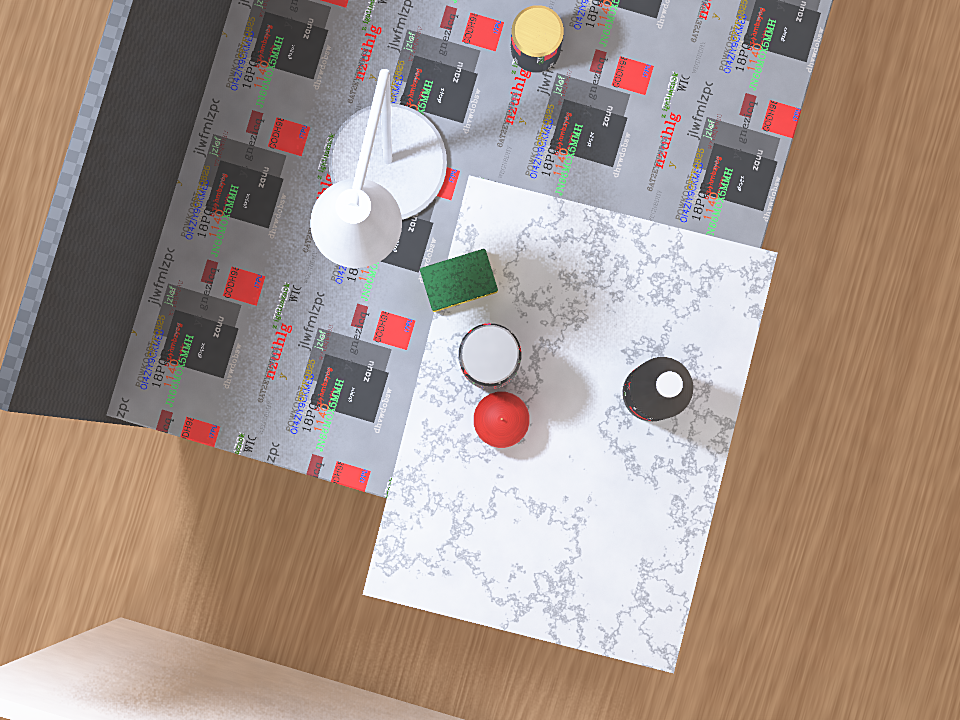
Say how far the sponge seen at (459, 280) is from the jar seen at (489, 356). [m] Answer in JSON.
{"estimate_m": 0.16}
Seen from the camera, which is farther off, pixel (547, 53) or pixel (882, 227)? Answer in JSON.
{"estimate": "pixel (882, 227)"}
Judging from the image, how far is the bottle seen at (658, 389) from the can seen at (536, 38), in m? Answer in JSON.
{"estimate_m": 0.50}
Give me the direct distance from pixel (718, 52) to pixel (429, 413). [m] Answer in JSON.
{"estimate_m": 0.61}
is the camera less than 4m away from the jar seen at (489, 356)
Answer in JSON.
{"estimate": true}
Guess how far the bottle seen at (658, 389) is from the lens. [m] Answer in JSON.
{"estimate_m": 2.66}
